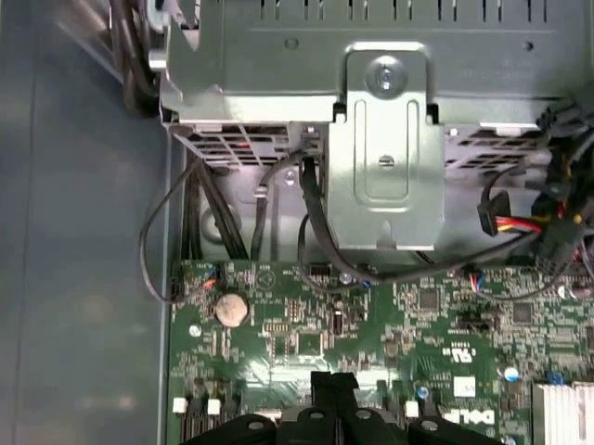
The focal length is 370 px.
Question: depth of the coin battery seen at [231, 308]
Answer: Around 8.9 inches.

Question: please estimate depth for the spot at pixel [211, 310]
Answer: 8.8 inches.

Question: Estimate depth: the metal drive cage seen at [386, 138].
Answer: Depth: 6.0 inches.

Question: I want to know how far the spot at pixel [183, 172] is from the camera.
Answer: Its depth is about 9.3 inches.

